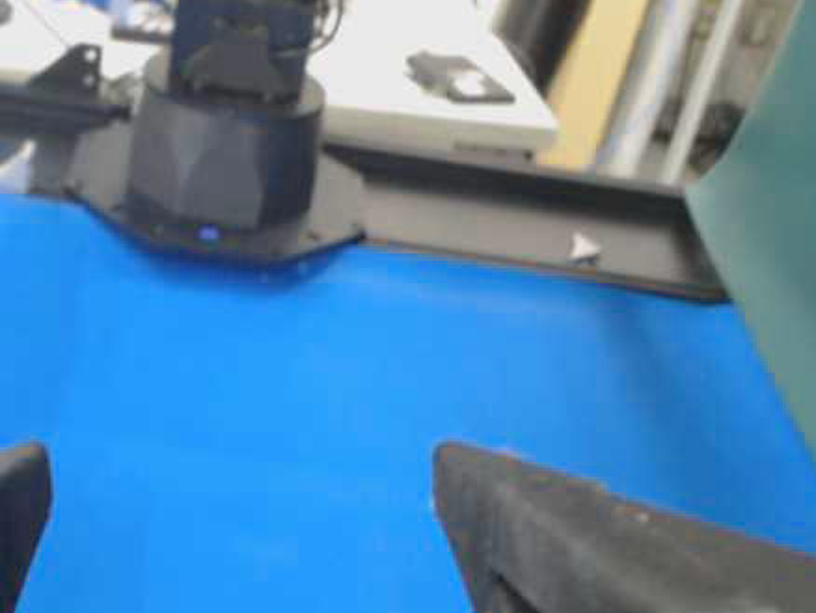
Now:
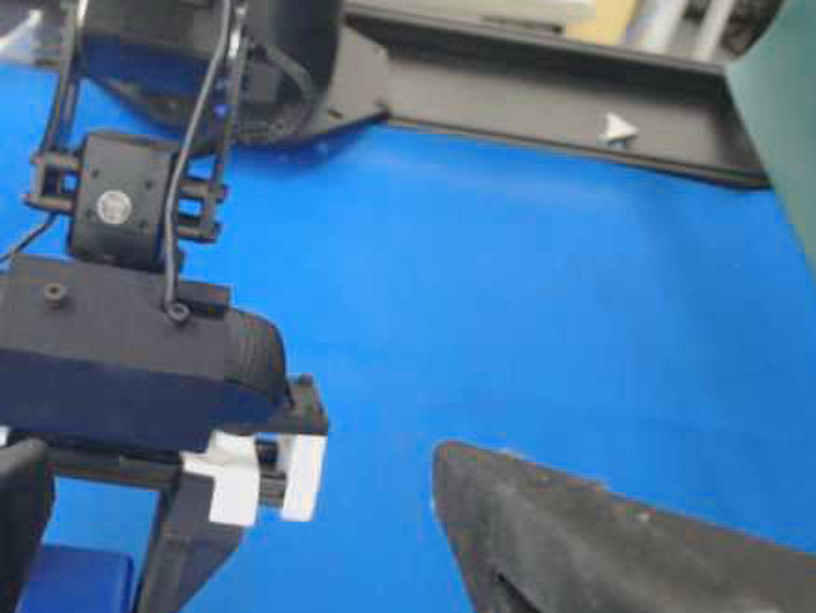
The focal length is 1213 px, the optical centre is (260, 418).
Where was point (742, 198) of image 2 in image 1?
[705, 313]
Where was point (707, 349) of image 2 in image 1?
[674, 457]
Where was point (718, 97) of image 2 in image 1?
[679, 217]
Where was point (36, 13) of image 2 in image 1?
[31, 145]
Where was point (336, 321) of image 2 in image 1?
[316, 434]
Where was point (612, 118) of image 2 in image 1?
[578, 238]
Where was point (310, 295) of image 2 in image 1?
[291, 409]
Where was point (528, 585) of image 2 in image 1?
on the gripper
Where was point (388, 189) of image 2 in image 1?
[365, 307]
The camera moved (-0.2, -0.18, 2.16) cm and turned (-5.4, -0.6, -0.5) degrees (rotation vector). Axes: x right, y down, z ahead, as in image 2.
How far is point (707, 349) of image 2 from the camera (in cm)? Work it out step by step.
Match in image 1: (674, 457)
Lens distortion: small
Corrected for the turn = (674, 457) rotated by (5.4, 0.6, 0.5) degrees = (689, 346)
Parallax in x = 689 - 707 = -18 px
Pixels from centre = 689 - 260 = 429 px
Depth = (focal length * move right - pixels from centre * move ahead) / parallax = (1213 * (-0.2) - 429 * 2.16) / (-18) = (-242.6 - 926.64) / (-18) = -1169.24 / (-18) = 65.0 cm
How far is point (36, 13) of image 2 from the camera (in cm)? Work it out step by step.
Match in image 1: (31, 145)
Lens distortion: small
Corrected for the turn = (31, 145) rotated by (5.4, 0.6, 0.5) degrees = (41, 21)
Parallax in y = 21 - 13 = 8 px, too small to triangulate
Depth ≈ 79.7 cm
